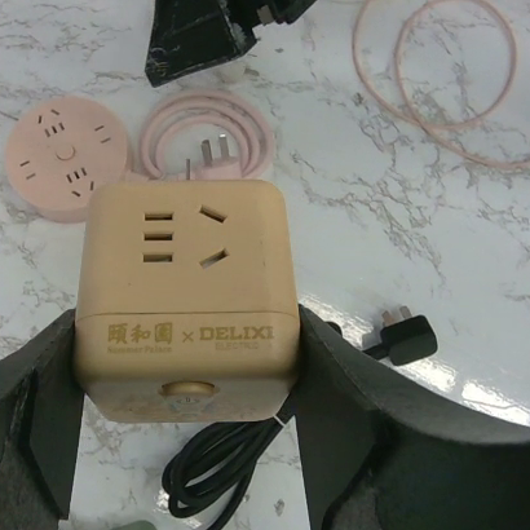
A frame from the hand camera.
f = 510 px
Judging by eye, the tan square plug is 123 millimetres from the camera.
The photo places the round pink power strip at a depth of 406 millimetres.
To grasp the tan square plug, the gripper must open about 55 millimetres.
